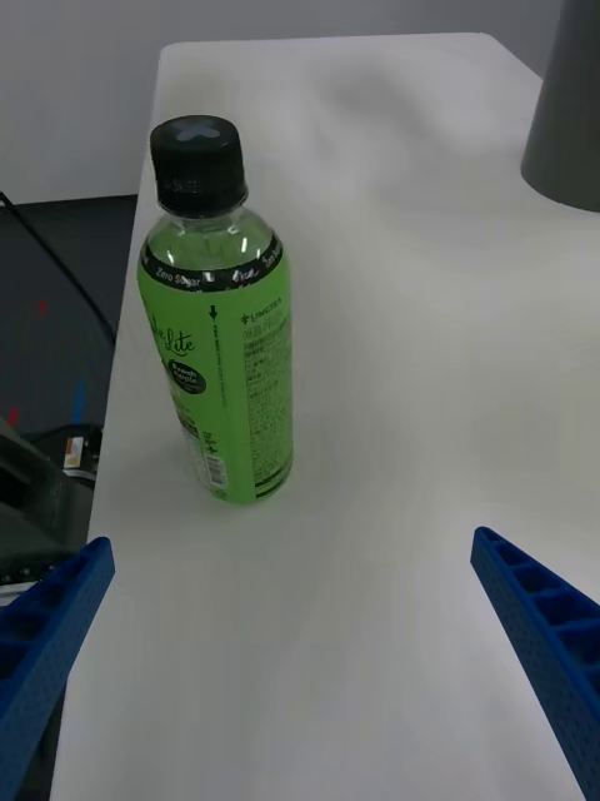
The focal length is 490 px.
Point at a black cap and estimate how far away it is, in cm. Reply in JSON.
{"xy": [195, 160], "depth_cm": 15.6}
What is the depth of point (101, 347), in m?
1.465
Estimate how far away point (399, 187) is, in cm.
55.3
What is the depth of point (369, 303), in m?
0.423
